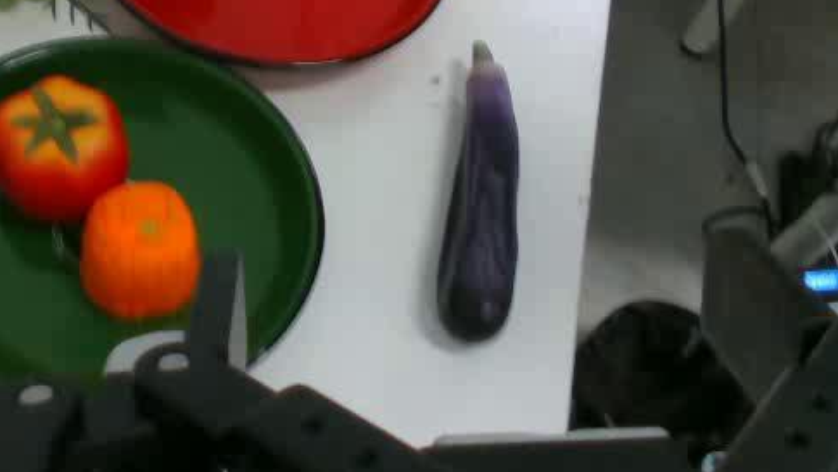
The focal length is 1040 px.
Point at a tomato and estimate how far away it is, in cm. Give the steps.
Position in the image: (52, 142)
Endpoints: (3, 193), (110, 99)
Size in the image = √((110 - 3)² + (193 - 99)²) = 142 px
True size ≈ 7.1 cm
Depth = focal length · true size / size in the image = 1040 · 7.1 / 142 = 52.0 cm
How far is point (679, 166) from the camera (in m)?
1.40
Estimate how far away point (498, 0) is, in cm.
71.1
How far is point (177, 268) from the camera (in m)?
0.51
